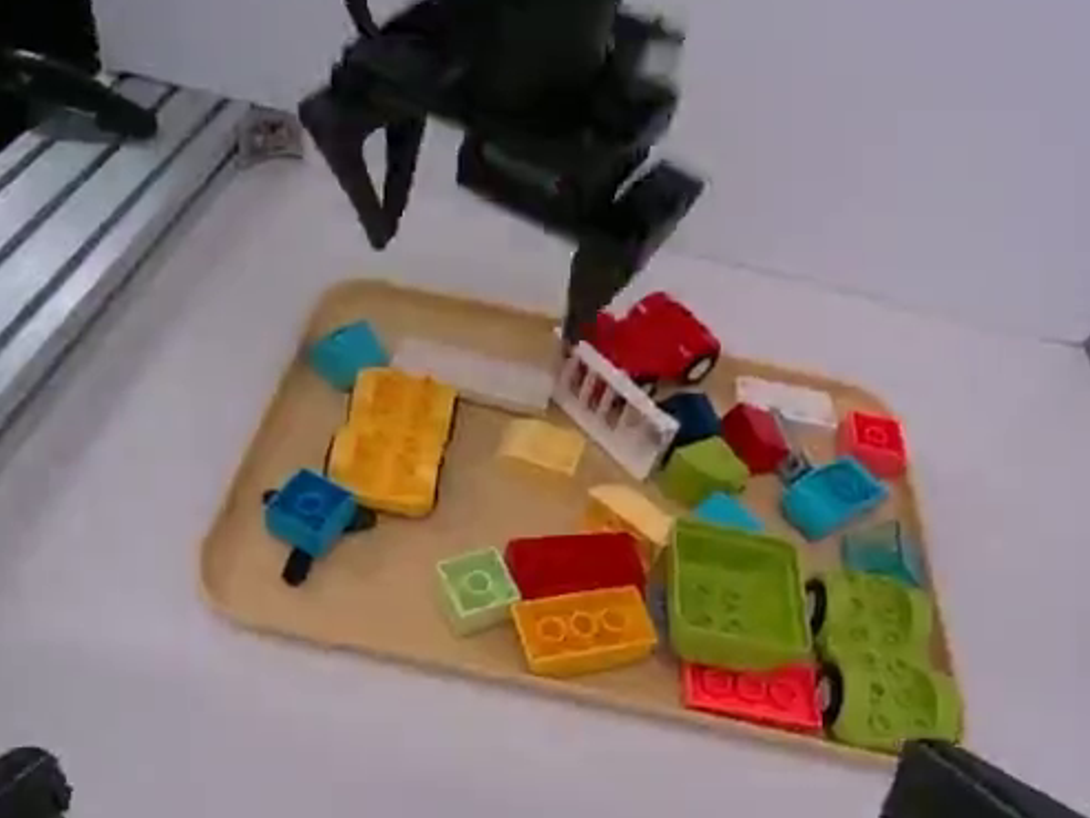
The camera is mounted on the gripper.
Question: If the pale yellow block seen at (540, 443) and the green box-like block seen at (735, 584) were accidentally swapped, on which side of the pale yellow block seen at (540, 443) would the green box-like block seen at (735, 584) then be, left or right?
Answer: Left.

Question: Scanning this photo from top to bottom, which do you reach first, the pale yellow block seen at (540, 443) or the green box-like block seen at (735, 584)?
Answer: The pale yellow block.

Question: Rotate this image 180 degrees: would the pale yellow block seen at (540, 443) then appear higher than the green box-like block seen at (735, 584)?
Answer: No.

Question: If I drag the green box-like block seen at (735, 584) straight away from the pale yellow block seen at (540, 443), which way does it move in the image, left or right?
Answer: Right.

